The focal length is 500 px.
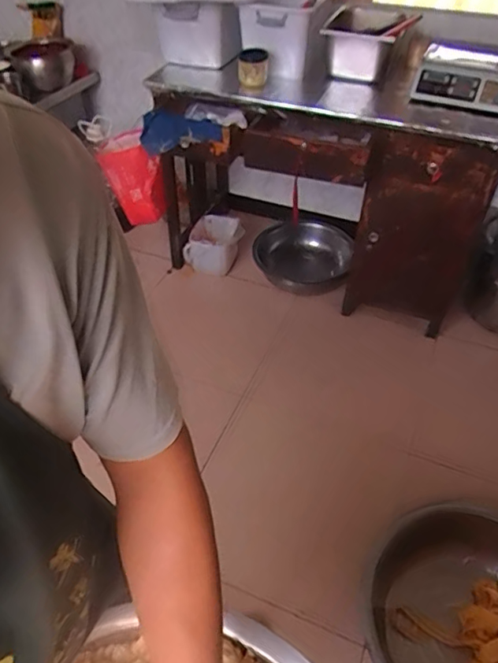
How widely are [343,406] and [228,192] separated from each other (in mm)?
1194

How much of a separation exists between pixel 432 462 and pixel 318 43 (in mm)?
1510

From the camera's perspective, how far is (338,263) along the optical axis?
217.6cm

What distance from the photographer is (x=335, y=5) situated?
1.861 m

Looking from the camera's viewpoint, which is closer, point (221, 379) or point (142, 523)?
point (142, 523)

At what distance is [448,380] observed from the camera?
1.957m

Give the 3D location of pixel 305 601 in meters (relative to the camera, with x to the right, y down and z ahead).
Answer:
(0.160, 0.768, 1.433)

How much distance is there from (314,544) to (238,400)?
60.9 centimetres

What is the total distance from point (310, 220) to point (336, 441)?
3.327 ft

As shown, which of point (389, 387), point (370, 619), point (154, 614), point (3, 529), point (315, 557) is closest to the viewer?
point (3, 529)

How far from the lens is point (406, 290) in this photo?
1.891 m

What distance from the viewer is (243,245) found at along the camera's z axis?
2176 millimetres

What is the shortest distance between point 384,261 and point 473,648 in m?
1.182

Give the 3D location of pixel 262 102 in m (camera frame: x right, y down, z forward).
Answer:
(0.045, -0.752, 1.653)

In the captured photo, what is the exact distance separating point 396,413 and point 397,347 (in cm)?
27.2

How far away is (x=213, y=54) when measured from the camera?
1.789 metres

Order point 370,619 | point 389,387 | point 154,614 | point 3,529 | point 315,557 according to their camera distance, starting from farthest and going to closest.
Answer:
point 389,387 > point 315,557 > point 370,619 > point 154,614 > point 3,529

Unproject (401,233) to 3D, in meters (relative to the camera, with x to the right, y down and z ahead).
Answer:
(0.521, -0.335, 1.720)

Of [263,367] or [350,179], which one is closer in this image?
[350,179]

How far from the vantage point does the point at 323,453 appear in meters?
1.788

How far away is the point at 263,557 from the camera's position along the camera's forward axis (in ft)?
5.213

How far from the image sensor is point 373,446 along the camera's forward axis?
1.732m

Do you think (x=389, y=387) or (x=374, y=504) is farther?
(x=389, y=387)
